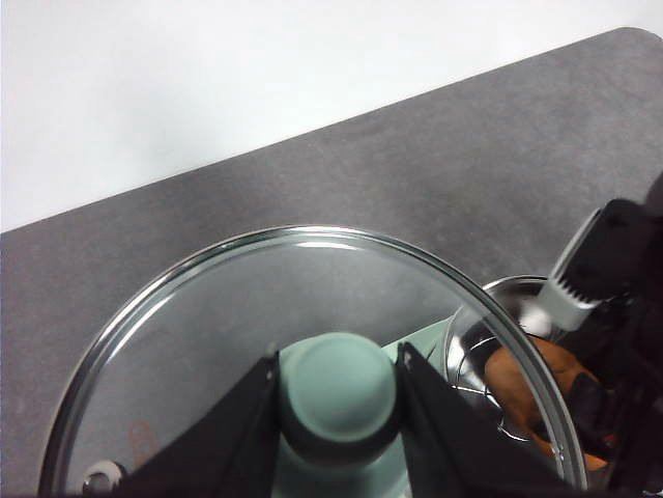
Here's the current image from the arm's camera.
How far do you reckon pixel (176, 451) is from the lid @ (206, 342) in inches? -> 3.4
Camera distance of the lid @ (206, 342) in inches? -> 6.3
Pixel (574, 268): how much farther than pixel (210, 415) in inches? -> 6.5
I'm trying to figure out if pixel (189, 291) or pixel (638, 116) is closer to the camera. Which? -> pixel (189, 291)
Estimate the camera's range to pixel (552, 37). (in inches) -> 29.2
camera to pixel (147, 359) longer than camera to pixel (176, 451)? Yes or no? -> Yes
